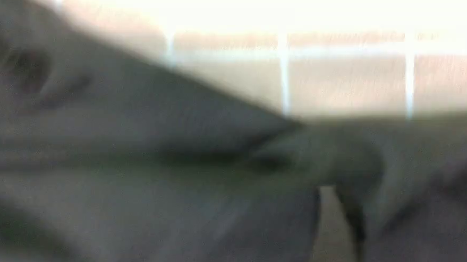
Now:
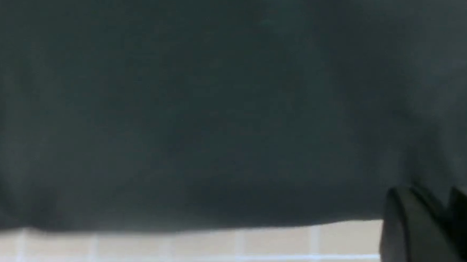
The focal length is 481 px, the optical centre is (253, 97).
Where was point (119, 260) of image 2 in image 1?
out of view
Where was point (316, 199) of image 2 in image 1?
out of view
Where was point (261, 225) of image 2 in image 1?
out of view
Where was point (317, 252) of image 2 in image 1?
out of view
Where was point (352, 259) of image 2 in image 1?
out of view
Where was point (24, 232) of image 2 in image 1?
out of view
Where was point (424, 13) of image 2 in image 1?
out of view
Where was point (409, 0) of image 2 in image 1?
out of view
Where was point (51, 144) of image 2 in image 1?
out of view
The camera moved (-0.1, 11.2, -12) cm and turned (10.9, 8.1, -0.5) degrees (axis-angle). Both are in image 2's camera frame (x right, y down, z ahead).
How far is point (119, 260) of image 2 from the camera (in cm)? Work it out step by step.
Match in image 1: out of view, so can't triangulate
Estimated depth ≈ 30.9 cm
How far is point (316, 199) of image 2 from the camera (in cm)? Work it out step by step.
Match in image 1: out of view, so can't triangulate
Estimated depth ≈ 30.1 cm
